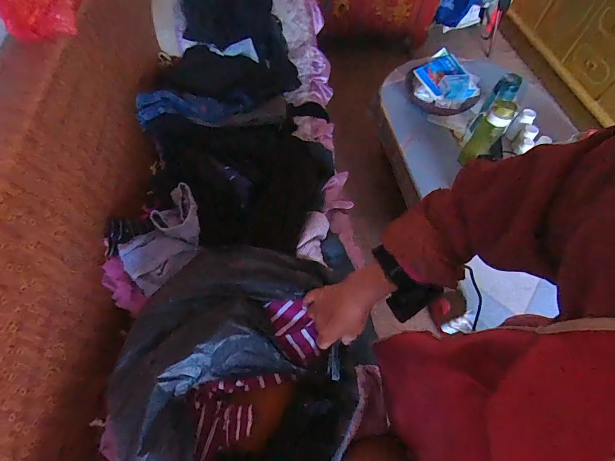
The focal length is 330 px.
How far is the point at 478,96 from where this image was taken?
1157mm

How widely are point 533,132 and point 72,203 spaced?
1328 millimetres

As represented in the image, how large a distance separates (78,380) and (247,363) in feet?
1.237

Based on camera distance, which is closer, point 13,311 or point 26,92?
point 13,311

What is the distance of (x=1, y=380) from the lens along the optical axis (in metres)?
0.474

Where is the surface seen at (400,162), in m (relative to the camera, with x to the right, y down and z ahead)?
(0.316, -0.231, 1.139)

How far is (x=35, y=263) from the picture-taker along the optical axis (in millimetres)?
560

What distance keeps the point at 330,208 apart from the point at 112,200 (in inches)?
23.26

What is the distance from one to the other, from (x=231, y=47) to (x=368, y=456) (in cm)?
126.2

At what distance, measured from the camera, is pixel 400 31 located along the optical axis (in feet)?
7.758

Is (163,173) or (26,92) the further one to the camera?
(163,173)

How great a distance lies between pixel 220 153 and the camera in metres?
0.959

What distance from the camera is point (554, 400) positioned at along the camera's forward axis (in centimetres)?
20.0

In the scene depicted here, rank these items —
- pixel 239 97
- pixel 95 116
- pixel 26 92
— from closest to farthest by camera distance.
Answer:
pixel 26 92 → pixel 95 116 → pixel 239 97

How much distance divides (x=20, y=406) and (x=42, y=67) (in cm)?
64.2

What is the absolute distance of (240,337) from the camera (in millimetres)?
460

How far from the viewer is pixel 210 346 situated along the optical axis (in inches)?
17.59

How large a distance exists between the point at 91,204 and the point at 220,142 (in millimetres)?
386

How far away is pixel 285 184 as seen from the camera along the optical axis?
1.022 m

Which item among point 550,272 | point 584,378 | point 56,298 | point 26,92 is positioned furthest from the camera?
point 26,92

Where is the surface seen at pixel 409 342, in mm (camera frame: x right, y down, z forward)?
(158, 174, 521)

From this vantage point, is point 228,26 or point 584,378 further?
point 228,26

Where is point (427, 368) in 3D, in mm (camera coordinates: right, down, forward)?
(163, 188, 454)
